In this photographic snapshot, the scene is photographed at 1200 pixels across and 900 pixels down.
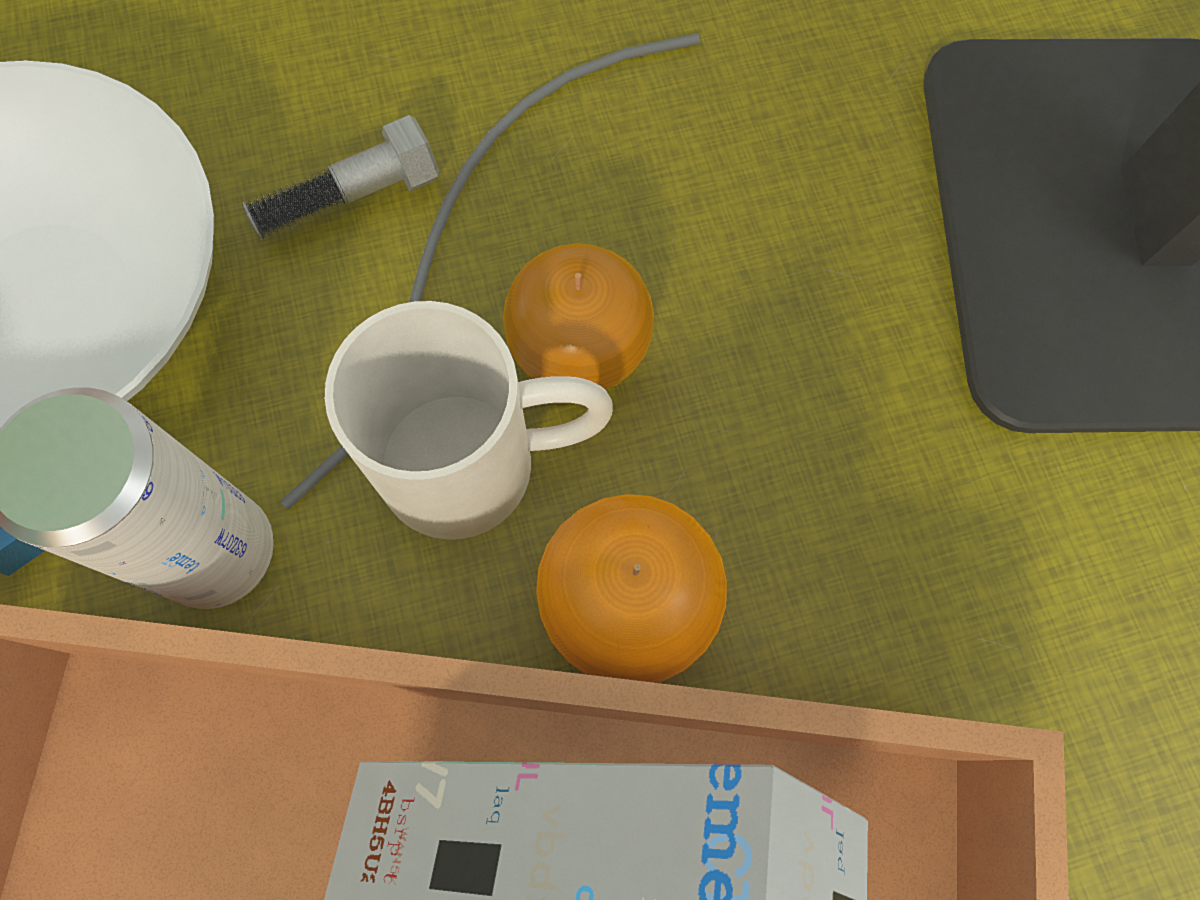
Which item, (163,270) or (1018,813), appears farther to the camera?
(163,270)

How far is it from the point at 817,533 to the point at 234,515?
24.9 cm

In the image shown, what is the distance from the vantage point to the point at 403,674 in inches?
13.37

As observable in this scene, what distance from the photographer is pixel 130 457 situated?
0.301m

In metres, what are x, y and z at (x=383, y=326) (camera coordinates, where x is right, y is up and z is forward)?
(-0.082, 0.047, 0.365)

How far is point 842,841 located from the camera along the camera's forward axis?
0.267 meters

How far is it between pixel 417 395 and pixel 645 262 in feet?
0.433

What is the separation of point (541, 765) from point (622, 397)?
0.209m

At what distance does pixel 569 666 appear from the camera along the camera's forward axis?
1.361 ft

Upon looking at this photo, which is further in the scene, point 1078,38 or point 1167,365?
point 1078,38

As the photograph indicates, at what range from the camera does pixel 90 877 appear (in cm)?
38.3

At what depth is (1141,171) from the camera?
1.534 feet

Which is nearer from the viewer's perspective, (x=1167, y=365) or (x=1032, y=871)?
(x=1032, y=871)

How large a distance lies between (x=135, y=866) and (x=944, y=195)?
0.474 metres

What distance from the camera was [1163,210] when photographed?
0.450 meters

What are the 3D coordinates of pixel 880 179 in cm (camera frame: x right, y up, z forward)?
(14.4, 13.9, 49.3)

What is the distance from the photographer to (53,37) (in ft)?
1.681
